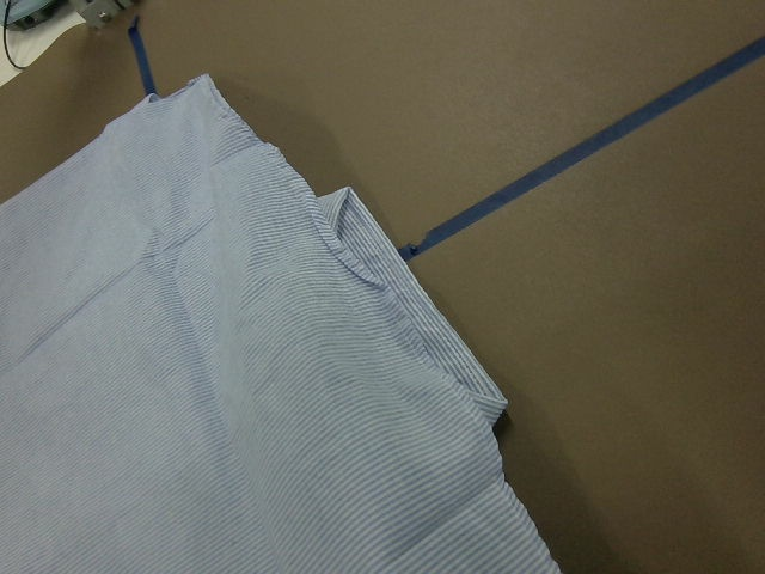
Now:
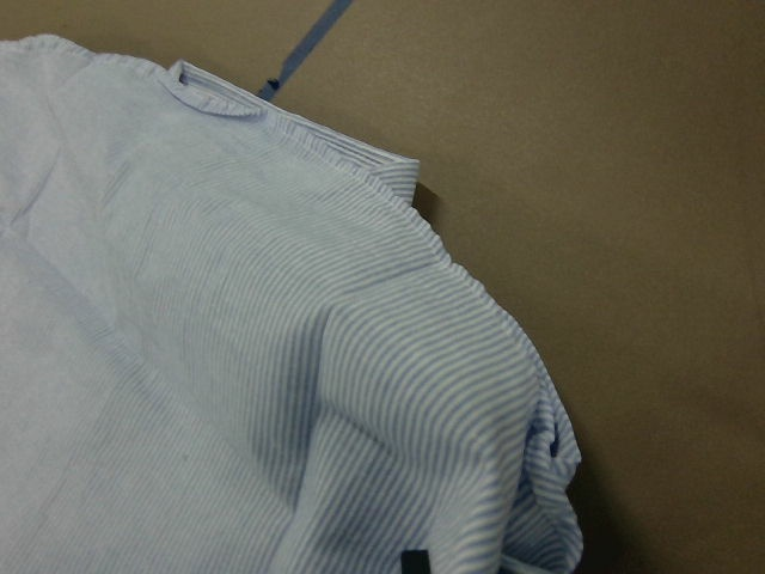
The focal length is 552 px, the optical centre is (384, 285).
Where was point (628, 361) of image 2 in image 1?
out of view
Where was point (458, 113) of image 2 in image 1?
[556, 355]
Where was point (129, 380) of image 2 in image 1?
[222, 456]
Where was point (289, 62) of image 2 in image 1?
[431, 235]
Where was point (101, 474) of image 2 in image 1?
[178, 524]
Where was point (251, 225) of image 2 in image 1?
[365, 403]
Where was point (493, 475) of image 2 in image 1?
out of view
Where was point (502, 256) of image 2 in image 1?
[551, 498]
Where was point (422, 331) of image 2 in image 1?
out of view
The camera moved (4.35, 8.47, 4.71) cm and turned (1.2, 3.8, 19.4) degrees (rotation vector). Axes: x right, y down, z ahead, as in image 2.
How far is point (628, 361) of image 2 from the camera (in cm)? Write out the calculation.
In image 1: out of view, so can't triangulate
Estimated depth ≈ 18.1 cm
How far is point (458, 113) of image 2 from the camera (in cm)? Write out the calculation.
In image 1: (556, 355)
Lens distortion: small
Corrected for the turn = (556, 355) rotated by (-1.2, -3.8, -19.4) degrees = (533, 311)
Disparity in y = 311 - 113 = 198 px
Pixels from centre = 311 - 285 = 26 px
Depth = (focal length * move down - pixels from centre * move ahead) / disparity = (552 * 8.47 - 26 * 4.71) / 198 = (4675.44 - 122.46) / 198 = 4552.98 / 198 = 23.0 cm
